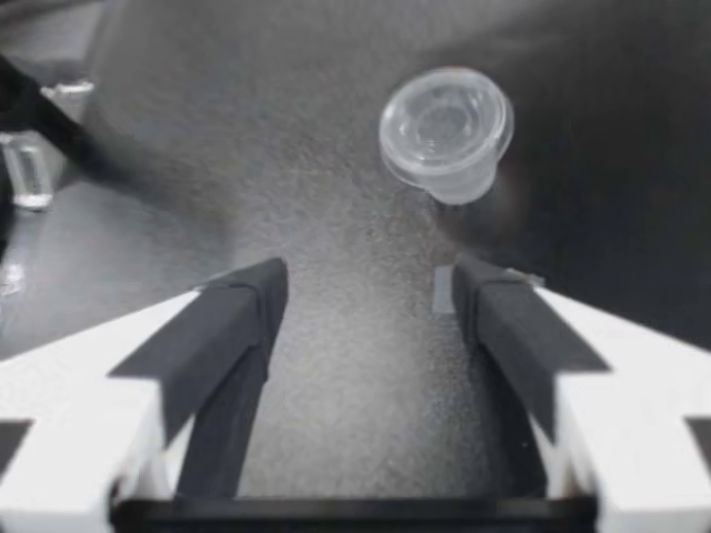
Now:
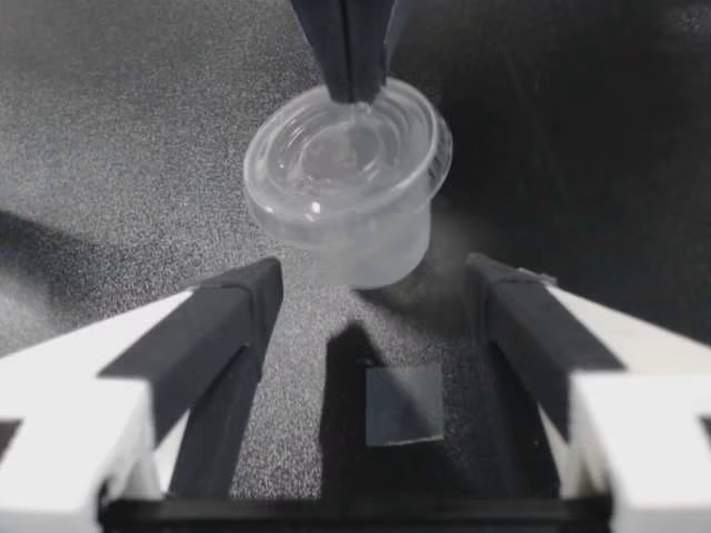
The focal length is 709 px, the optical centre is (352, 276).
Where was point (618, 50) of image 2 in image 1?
[622, 78]
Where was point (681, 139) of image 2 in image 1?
[657, 134]
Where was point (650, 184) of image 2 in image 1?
[635, 160]
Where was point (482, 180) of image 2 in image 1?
[525, 153]
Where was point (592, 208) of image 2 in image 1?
[596, 173]
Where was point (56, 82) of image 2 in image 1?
[219, 74]
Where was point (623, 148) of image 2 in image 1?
[620, 138]
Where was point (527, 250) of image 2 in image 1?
[551, 196]
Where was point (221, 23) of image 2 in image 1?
[347, 43]
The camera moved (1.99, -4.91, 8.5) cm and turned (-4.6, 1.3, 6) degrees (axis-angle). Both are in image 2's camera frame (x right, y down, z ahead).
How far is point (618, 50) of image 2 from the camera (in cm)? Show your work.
Match in image 1: (622, 78)
Lens distortion: small
Without the rotation = (622, 78) rotated by (4.6, -1.3, -6) degrees = (585, -10)
Parallax in y = -10 − 50 = -60 px
Pixels from centre = -10 − 276 = -286 px
Depth = (focal length × move down − pixels from centre × move ahead) ÷ parallax = (709 × (-4.91) − (-286) × 8.5) ÷ (-60) = (-3481.19 − (-2431)) ÷ (-60) = -1050.19 ÷ (-60) = 17.5 cm
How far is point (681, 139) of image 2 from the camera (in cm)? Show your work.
Match in image 1: (657, 134)
Lens distortion: small
Without the rotation = (657, 134) rotated by (4.6, -1.3, -6) degrees = (625, 44)
Parallax in y = 44 − 139 = -95 px
Pixels from centre = 44 − 276 = -232 px
Depth = (focal length × move down − pixels from centre × move ahead) ÷ parallax = (709 × (-4.91) − (-232) × 8.5) ÷ (-95) = (-3481.19 − (-1972)) ÷ (-95) = -1509.19 ÷ (-95) = 15.9 cm
